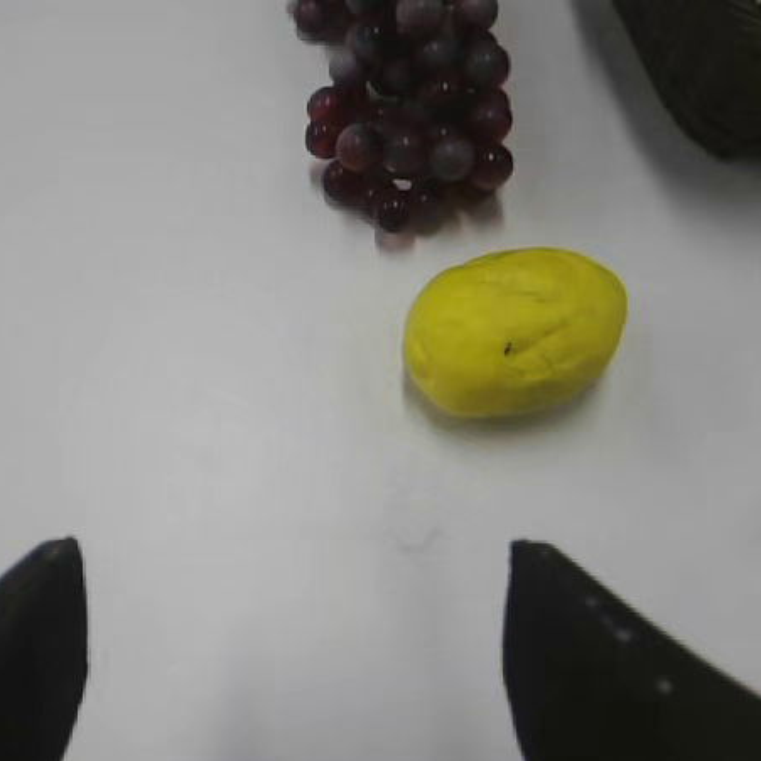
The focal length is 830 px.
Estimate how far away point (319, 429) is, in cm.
34.3
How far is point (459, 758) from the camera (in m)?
0.30
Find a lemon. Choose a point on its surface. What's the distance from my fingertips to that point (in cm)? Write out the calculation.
Where the fingertips would meet: at (294, 604), depth ≈ 12.0 cm
Lemon: at (513, 329), depth ≈ 28.9 cm
Ahead = object depth - fingertip depth = 28.9 - 12.0 = 16.9 cm
Right of the fingertips ≈ 7.9 cm
Down from the fingertips ≈ -5.0 cm
Straight-line distance = sqrt(ahead^2 + right^2 + down^2) = sqrt(16.9^2 + 7.9^2 + (-5.0)^2) = 19.3 cm
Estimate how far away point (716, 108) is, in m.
0.35
